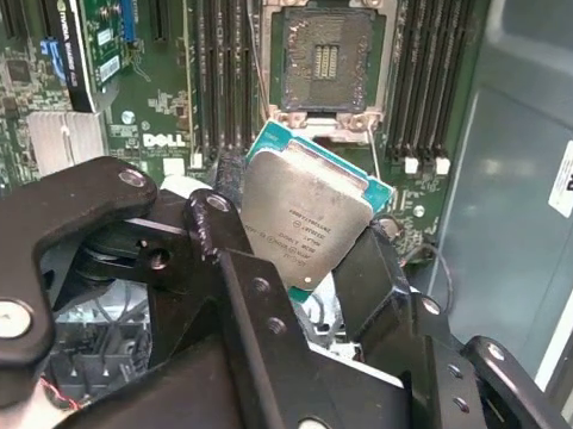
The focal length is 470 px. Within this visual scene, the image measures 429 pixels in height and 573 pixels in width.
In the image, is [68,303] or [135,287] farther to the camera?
[135,287]

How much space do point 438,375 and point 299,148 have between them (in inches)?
2.88

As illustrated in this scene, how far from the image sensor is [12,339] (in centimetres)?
5.7

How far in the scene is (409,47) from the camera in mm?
285

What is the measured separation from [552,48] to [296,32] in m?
0.131

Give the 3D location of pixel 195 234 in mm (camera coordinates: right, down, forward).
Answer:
(-19, 4, 99)

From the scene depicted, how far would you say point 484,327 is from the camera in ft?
0.913

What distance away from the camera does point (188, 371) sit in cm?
7.0

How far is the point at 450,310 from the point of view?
0.326 metres

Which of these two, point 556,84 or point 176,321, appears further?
point 556,84

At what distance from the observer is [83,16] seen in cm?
20.3

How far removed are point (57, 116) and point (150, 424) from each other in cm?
26.8

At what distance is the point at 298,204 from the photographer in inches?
5.60

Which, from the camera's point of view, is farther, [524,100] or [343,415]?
[524,100]

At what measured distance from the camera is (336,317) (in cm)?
38.1

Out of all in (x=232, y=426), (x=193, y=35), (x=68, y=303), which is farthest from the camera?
(x=193, y=35)

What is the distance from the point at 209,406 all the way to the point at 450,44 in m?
0.278

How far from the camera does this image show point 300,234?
147mm

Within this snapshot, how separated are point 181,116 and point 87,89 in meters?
0.083

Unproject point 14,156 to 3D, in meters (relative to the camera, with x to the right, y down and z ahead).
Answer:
(-0.177, -0.038, 0.301)

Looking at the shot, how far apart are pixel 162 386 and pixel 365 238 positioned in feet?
0.307

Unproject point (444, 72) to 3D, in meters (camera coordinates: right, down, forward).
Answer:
(0.097, -0.087, 0.295)

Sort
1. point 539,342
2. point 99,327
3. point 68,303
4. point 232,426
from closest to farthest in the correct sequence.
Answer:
1. point 232,426
2. point 68,303
3. point 539,342
4. point 99,327
